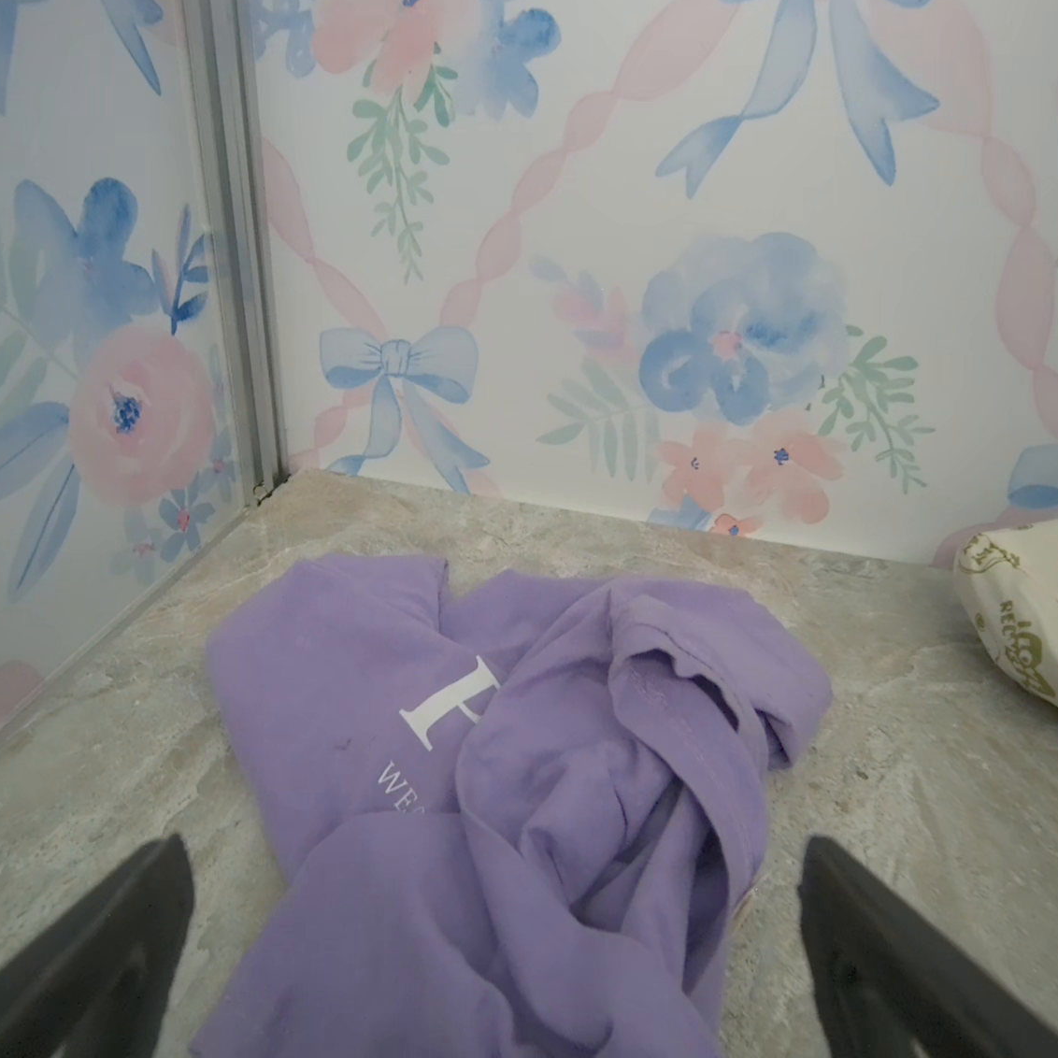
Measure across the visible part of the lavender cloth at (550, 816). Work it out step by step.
Physical span ≈ 20.6 cm
Opposite edges: (259, 805), (765, 825)
Span in the image = √((765 − 259)² + (825 − 805)²) = 506 px
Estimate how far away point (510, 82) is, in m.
0.443
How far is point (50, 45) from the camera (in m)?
0.340
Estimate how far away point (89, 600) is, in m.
0.424
